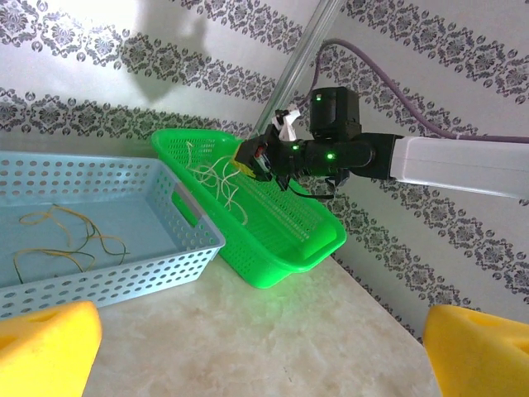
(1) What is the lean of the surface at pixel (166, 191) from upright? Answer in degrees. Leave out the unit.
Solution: 3
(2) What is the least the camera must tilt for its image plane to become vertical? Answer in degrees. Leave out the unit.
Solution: 27
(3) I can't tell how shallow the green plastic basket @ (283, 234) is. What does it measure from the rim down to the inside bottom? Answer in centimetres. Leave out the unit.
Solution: 10
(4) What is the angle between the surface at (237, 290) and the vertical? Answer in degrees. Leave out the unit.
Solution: 90
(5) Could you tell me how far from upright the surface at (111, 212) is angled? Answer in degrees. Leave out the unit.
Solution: 89
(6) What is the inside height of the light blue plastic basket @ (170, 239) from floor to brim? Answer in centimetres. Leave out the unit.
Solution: 8
